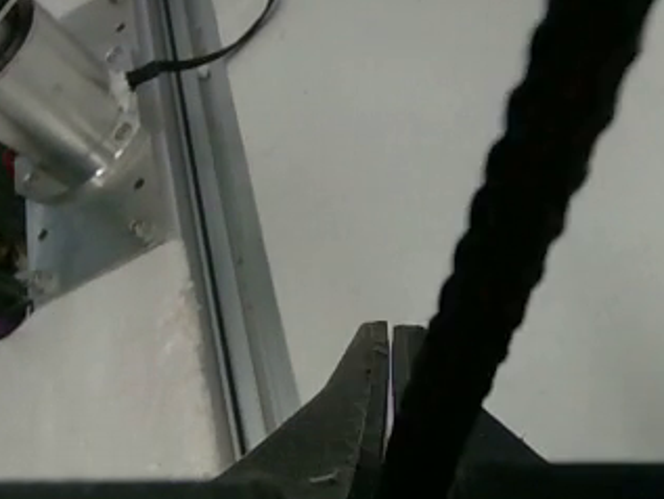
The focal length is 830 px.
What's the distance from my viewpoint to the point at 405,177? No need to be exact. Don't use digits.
three hundred fifty-seven millimetres
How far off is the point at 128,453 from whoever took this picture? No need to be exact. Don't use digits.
three hundred fifty-five millimetres
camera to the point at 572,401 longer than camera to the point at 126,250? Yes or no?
no
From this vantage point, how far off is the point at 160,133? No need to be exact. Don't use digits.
four hundred twenty-eight millimetres
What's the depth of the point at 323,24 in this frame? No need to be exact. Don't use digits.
four hundred twenty-three millimetres
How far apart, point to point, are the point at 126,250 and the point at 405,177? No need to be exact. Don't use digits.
one hundred forty-one millimetres
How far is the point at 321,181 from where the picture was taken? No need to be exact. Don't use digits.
three hundred seventy-seven millimetres
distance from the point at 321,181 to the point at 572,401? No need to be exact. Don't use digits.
one hundred fifty-four millimetres
